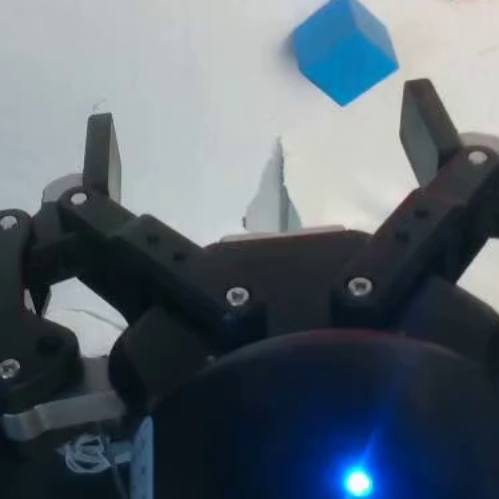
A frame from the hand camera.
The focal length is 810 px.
[request] For a two-finger grasp, how wide is the blue block (inches)? Round it. Leave out the unit.
[reply] 3
[request] How far is the blue block from me, looking through this camera (inches)? Round it. Leave out the unit.
[reply] 22
